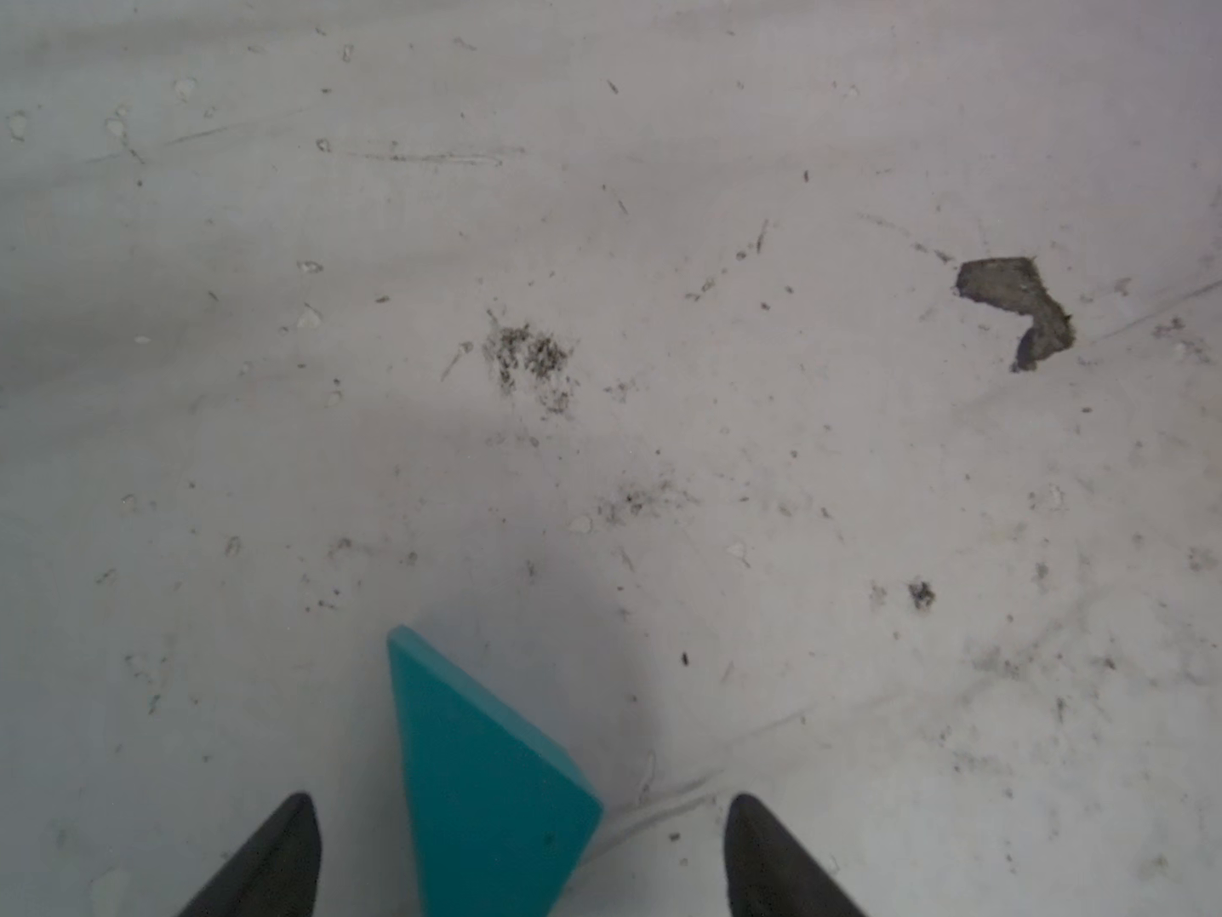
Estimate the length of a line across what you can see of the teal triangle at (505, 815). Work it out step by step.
Real size ≈ 2.7 cm
Edge pixels: (411, 828), (599, 803)
Apparent size = √((599 − 411)² + (828 − 803)²) = 190 px
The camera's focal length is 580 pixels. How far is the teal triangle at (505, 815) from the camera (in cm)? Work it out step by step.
Distance = focal length × real size / apparent size = 580 × 2.7 / 190 = 8.2 cm
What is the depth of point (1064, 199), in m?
0.145
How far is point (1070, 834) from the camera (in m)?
0.123
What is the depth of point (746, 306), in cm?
13.1
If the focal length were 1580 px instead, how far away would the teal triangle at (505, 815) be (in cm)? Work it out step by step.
Distance = focal length × real size / apparent size = 1580 × 2.7 / 190 = 22.5 cm
